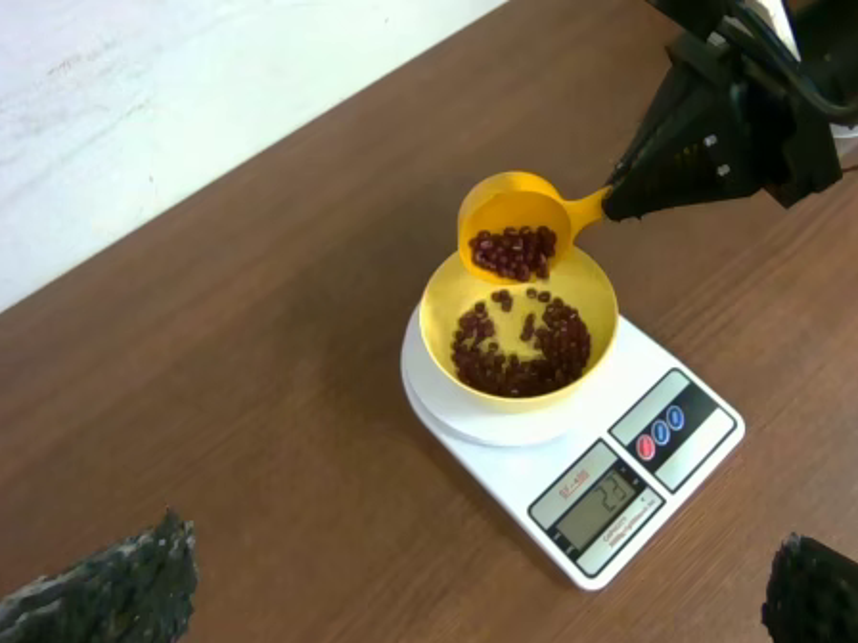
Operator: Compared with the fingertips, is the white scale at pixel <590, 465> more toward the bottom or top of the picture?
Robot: top
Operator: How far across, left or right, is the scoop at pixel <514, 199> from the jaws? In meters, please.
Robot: 0.012 m right
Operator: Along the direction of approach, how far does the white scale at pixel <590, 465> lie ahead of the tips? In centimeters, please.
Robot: about 24.7 cm
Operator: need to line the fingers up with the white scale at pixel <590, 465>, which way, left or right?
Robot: right
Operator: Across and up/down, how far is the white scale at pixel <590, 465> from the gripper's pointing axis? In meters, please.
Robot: 0.062 m right, 0.167 m down
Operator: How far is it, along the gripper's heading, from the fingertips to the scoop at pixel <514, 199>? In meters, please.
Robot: about 0.255 m
